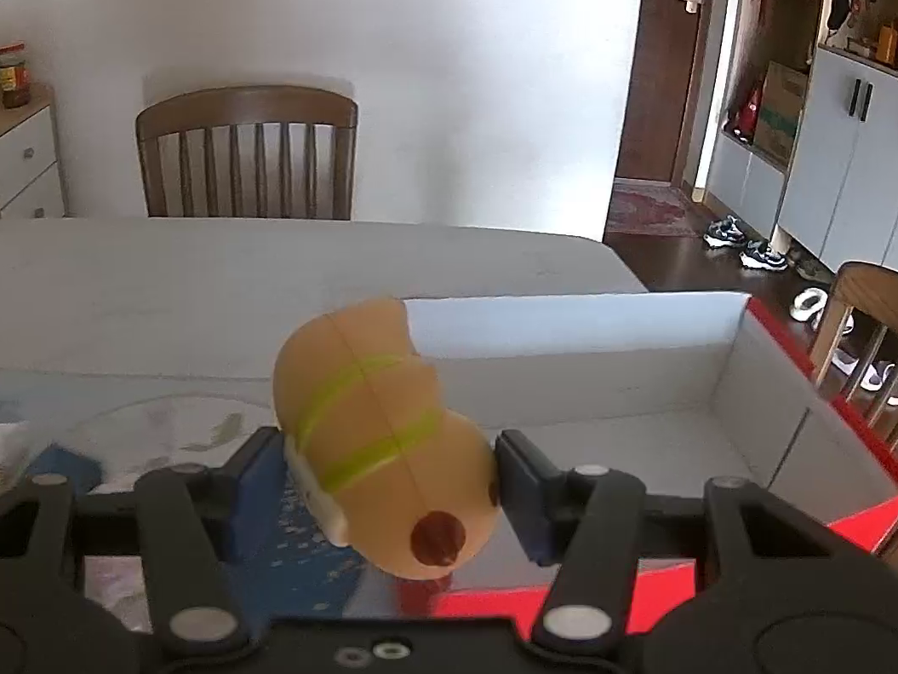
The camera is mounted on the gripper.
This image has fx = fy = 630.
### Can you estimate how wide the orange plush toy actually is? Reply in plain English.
Just about 0.037m.

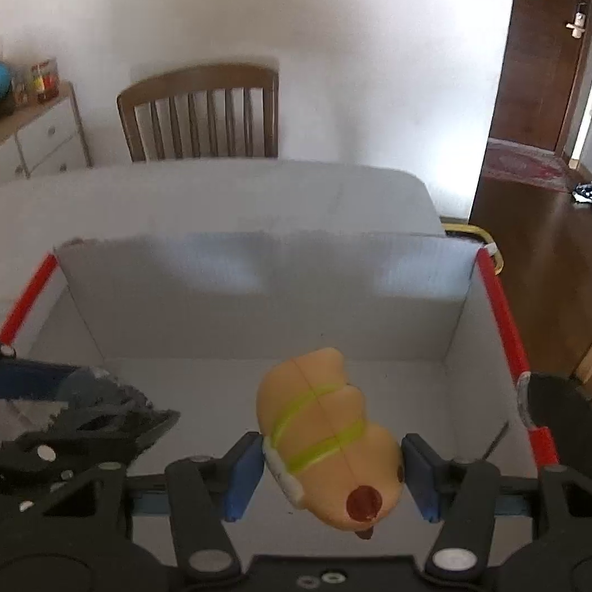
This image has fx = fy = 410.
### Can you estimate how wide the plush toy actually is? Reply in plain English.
Just about 0.038m.

